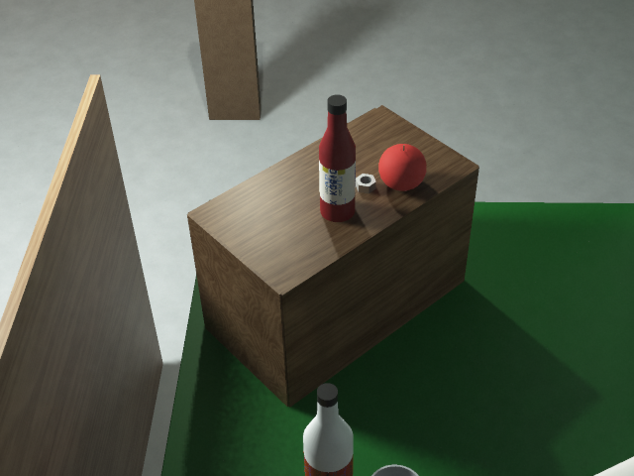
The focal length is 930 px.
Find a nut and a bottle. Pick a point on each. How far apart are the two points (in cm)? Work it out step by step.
Nut: pixel (366, 183), depth ≈ 161.8 cm
Bottle: pixel (328, 438), depth ≈ 136.1 cm
Difference in the image plane ≈ 39.5 cm
Depth difference = 161.8 − 136.1 = 25.7 cm
Straight-line distance = √(difference in the image plane² + depth difference²) = √(39.5² + 25.7²) = 47.1 cm
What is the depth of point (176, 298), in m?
2.680
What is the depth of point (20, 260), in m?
2.805
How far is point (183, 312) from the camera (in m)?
2.641
